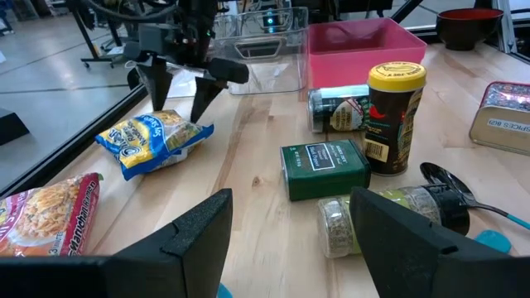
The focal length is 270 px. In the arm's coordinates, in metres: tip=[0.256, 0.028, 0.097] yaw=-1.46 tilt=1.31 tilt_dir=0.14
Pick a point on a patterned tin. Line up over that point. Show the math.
Patterned tin: at (503, 112)
Spot straight below the gripper: below the image
Offset right in the image ≈ 0.230 m
Offset up in the image ≈ 0.174 m
Image right, in the arm's axes = (cos(yaw), sin(yaw)) = (cos(-1.46), sin(-1.46)) = (0.111, -0.994)
Image up, in the arm's axes = (-sin(yaw), cos(yaw)) = (0.994, 0.111)
Move = offset right * image right + offset up * image up = 0.230 * (0.111, -0.994) + 0.174 * (0.994, 0.111) = (0.198, -0.209) m
Target = tip + move = (0.256, 0.028) + (0.198, -0.209) = (0.454, -0.181) m
Length of the move = sqrt(0.198^2 + (-0.209)^2) = 0.288 m
Lined up before the move (within 0.02 m)? 0.288 >= 0.02, so no
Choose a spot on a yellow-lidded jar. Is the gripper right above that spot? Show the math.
Yellow-lidded jar: at (394, 116)
Spot straight below the gripper: below the image
Offset right in the image ≈ 0.100 m
Offset up in the image ≈ 0.140 m
Image right, in the arm's axes = (cos(yaw), sin(yaw)) = (cos(-1.46), sin(-1.46)) = (0.111, -0.994)
Image up, in the arm's axes = (-sin(yaw), cos(yaw)) = (0.994, 0.111)
Move = offset right * image right + offset up * image up = 0.100 * (0.111, -0.994) + 0.140 * (0.994, 0.111) = (0.150, -0.084) m
Target = tip + move = (0.256, 0.028) + (0.150, -0.084) = (0.406, -0.056) m
Length of the move = sqrt(0.150^2 + (-0.084)^2) = 0.172 m
Lined up (within 0.02 m)? 0.172 >= 0.02, so no
